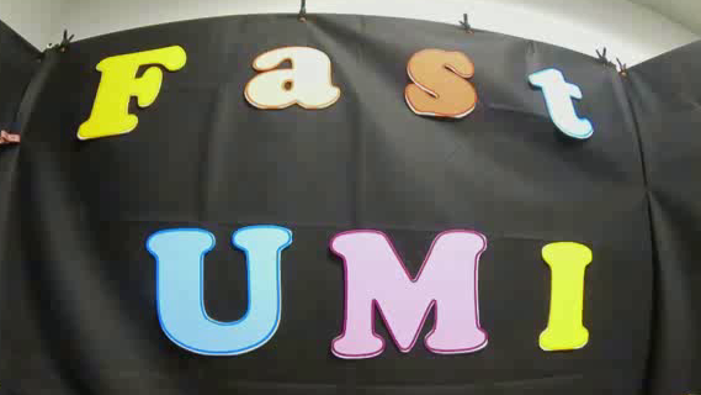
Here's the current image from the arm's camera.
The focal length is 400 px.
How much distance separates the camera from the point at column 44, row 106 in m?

Somewhere near 0.93 m.

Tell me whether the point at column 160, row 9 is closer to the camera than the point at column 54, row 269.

nope

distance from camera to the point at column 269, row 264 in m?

That's 0.84 m.

